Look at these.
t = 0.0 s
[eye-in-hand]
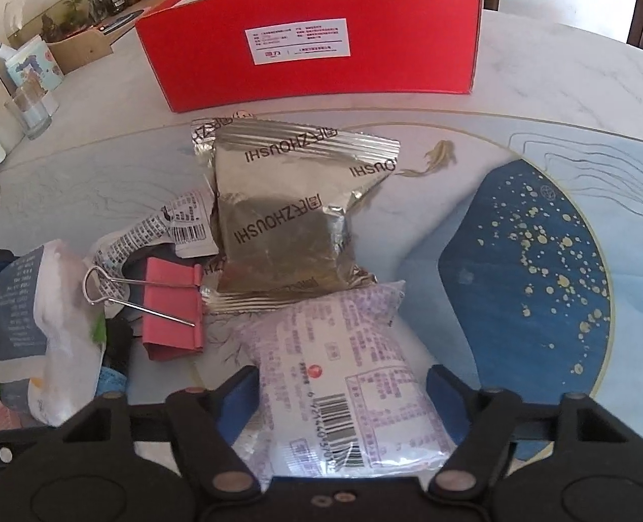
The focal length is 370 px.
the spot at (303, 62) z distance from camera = 27.7 cm
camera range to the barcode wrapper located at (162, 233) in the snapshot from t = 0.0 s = 21.8 cm
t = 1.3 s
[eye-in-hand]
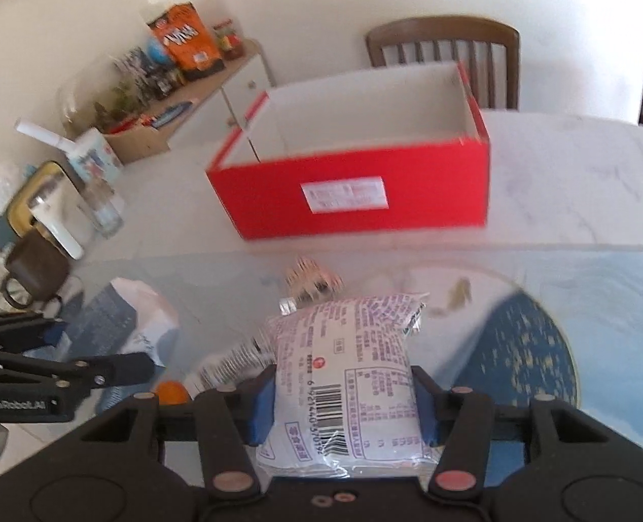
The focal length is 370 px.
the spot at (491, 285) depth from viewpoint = 31.5 cm
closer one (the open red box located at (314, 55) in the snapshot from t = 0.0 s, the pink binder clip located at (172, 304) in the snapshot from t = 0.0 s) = the pink binder clip
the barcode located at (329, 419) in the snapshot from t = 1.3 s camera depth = 11.2 cm
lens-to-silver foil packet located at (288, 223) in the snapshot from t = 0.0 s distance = 16.7 cm
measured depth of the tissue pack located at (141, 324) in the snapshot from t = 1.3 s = 20.7 cm
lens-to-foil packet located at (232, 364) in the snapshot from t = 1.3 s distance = 31.3 cm
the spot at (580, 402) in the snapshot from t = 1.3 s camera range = 22.0 cm
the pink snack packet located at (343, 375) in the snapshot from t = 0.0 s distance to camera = 12.2 cm
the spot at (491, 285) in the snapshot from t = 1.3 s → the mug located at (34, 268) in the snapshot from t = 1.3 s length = 63.9 cm
